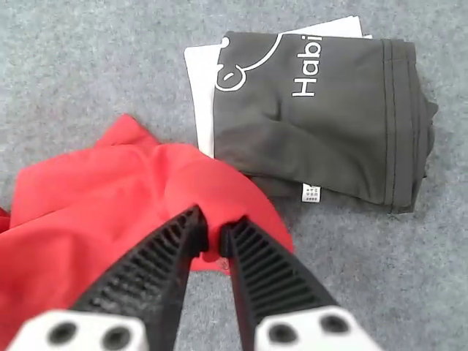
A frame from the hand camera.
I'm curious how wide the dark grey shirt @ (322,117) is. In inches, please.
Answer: 7.1
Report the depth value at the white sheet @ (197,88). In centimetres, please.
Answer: 30.8
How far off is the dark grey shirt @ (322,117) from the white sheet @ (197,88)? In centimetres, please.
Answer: 11.5
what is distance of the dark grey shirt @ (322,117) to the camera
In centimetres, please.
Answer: 27.7
